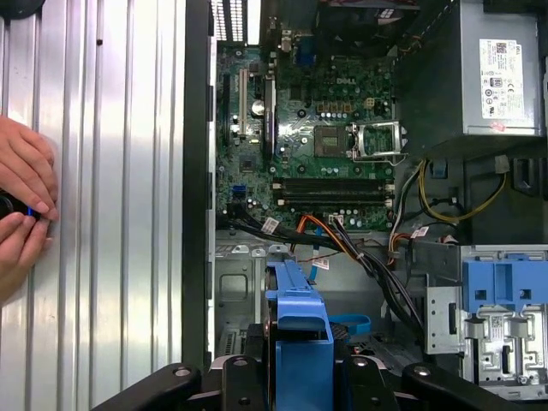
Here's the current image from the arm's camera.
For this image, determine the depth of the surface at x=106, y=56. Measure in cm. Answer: Around 45.9 centimetres.
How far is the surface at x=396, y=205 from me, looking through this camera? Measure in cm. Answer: It's roughly 46.1 centimetres from the lens.
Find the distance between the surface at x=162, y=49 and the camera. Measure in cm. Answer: Maybe 46.5 centimetres.
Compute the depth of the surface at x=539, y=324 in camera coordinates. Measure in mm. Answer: Maybe 312 millimetres.
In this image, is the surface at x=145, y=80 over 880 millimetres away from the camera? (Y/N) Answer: N
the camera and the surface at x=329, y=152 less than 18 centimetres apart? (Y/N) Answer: N
